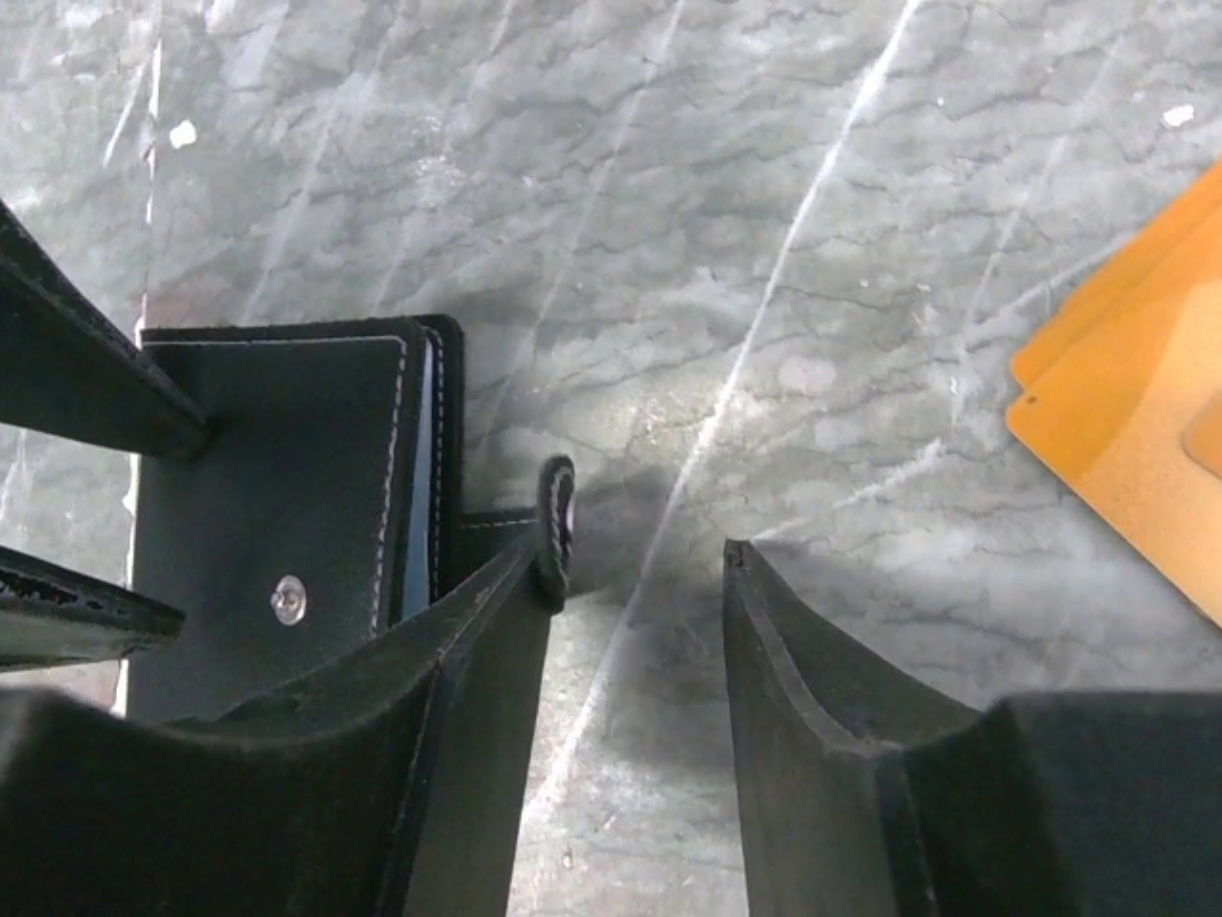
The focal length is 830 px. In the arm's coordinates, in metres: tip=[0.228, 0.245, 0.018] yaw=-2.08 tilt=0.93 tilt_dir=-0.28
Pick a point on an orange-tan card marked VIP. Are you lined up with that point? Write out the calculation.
Orange-tan card marked VIP: at (1125, 268)
Going straight down, the gripper lands at: (650, 554)
Offset right in the picture ≈ 0.082 m
Offset up in the picture ≈ 0.049 m
Picture right, in the arm's axes = (cos(yaw), sin(yaw)) = (cos(-2.08), sin(-2.08)) = (-0.487, -0.873)
Picture up, in the arm's axes = (-sin(yaw), cos(yaw)) = (0.873, -0.487)
Move = offset right × picture right + offset up × picture up = 0.082 × (-0.487, -0.873) + 0.049 × (0.873, -0.487) = (0.003, -0.095) m
Goal = tip + move = (0.228, 0.245) + (0.003, -0.095) = (0.231, 0.150) m
Distance to move = √(0.003² + (-0.095)²) = 0.095 m
Lined up (within 0.02 m)? 0.095 ≥ 0.02, so no
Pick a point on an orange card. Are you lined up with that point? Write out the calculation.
Orange card: at (1104, 411)
Going straight down, the gripper lands at: (650, 554)
Offset right in the picture ≈ 0.079 m
Offset up in the picture ≈ 0.026 m
Picture right, in the arm's axes = (cos(yaw), sin(yaw)) = (cos(-2.08), sin(-2.08)) = (-0.487, -0.873)
Picture up, in the arm's axes = (-sin(yaw), cos(yaw)) = (0.873, -0.487)
Move = offset right × picture right + offset up × picture up = 0.079 × (-0.487, -0.873) + 0.026 × (0.873, -0.487) = (-0.016, -0.082) m
Goal = tip + move = (0.228, 0.245) + (-0.016, -0.082) = (0.212, 0.163) m
Distance to move = √((-0.016)² + (-0.082)²) = 0.084 m
Lined up (within 0.02 m)? 0.084 ≥ 0.02, so no
